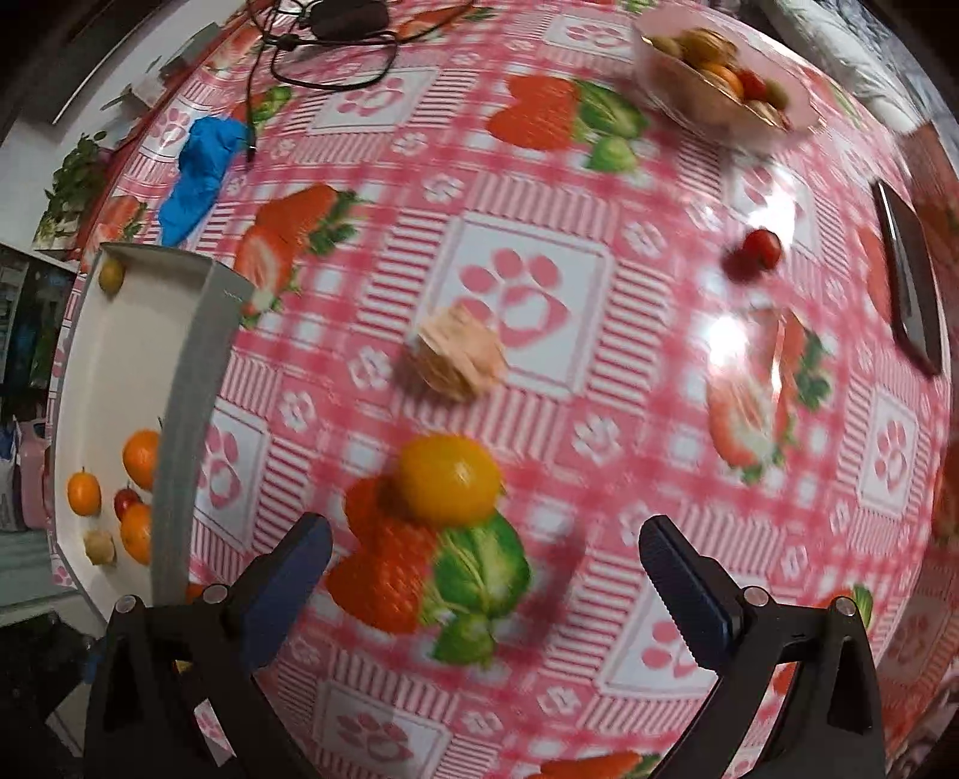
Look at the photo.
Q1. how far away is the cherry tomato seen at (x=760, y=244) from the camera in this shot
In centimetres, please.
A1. 11.9

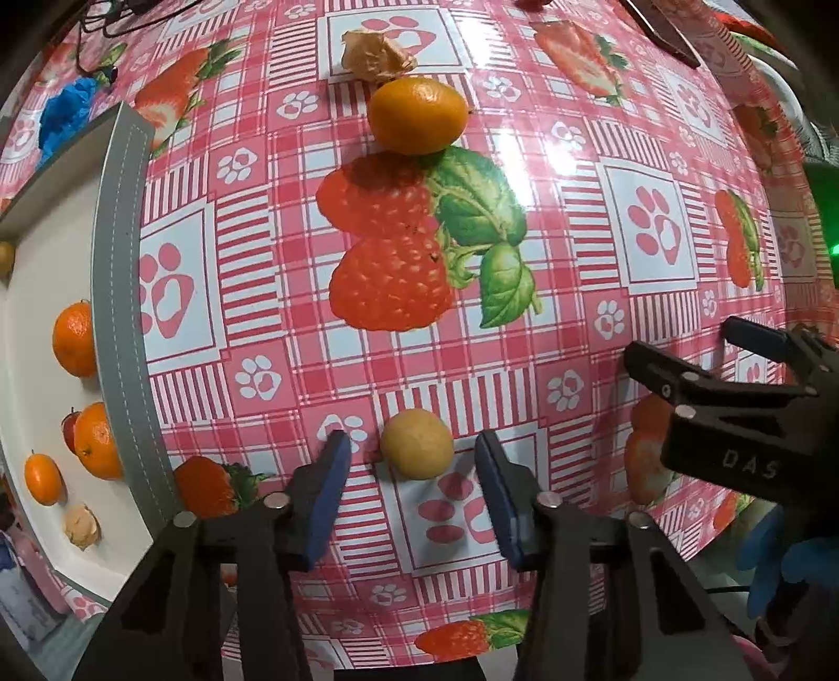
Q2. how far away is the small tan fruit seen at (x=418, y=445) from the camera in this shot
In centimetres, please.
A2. 10.4

